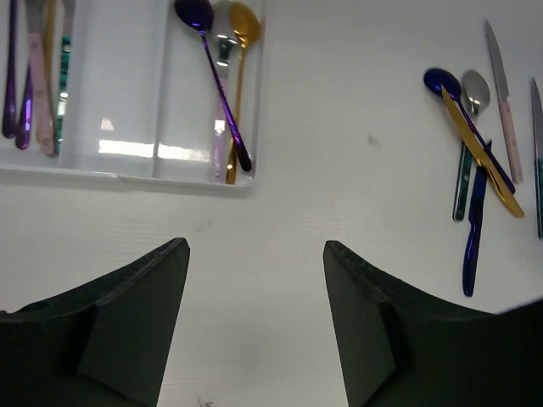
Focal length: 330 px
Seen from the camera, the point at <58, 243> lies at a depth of 12.8 inches.
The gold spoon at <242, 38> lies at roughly 14.0 inches from the camera.
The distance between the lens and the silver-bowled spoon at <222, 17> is 14.0 inches.
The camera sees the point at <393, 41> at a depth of 16.7 inches.
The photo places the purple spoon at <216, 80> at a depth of 14.1 inches.
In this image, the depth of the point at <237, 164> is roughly 14.5 inches.
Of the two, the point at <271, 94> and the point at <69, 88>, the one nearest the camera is the point at <69, 88>.
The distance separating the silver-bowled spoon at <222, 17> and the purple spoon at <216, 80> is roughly 2.7 inches.
